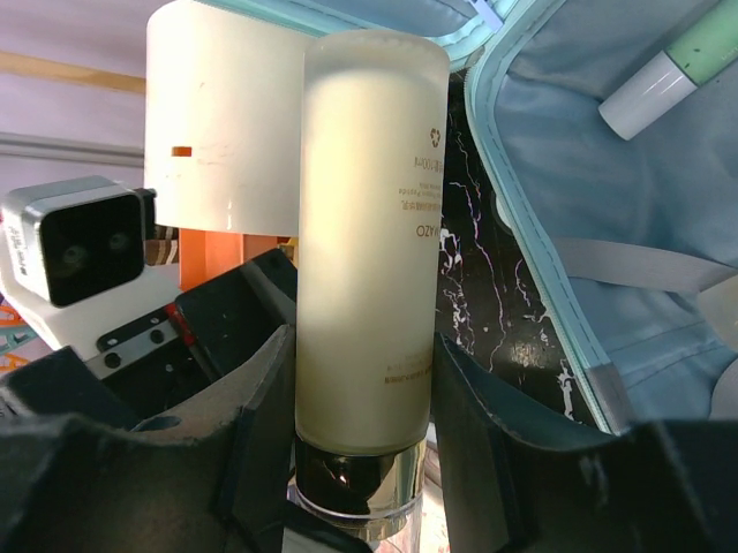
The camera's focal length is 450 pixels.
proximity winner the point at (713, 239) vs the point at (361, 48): the point at (361, 48)
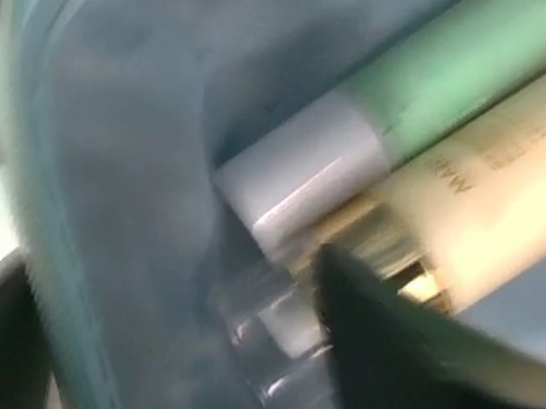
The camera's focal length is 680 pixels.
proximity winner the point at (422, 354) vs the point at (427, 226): the point at (422, 354)
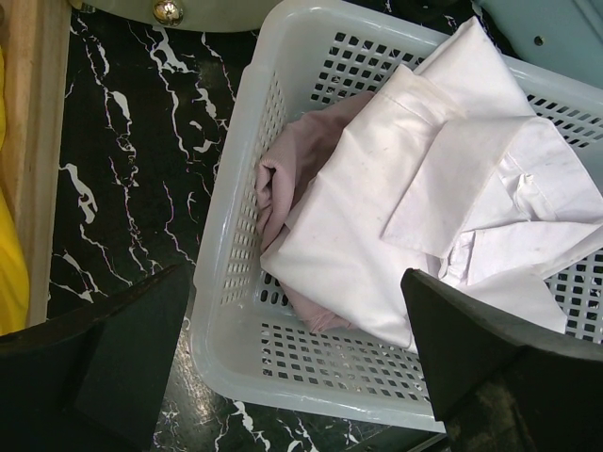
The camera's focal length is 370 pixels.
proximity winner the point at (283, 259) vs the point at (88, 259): the point at (283, 259)
